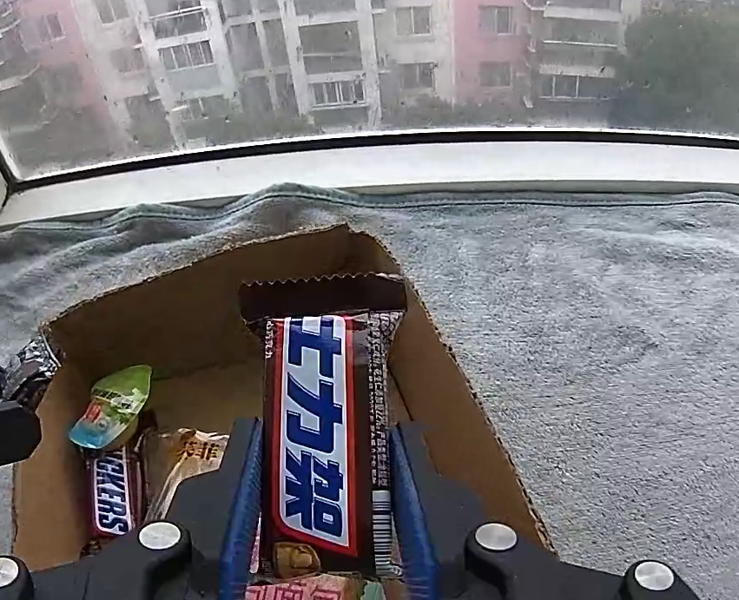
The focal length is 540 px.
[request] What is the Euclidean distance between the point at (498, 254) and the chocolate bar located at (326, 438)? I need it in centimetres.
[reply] 23.4
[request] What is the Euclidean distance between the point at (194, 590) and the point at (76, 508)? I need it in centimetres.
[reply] 17.3
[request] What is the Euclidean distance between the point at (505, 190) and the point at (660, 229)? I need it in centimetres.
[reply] 11.2
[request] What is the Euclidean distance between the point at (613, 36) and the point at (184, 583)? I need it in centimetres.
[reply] 37.5
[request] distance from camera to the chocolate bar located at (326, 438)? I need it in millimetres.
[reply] 106
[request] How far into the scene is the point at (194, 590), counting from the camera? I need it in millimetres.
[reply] 65
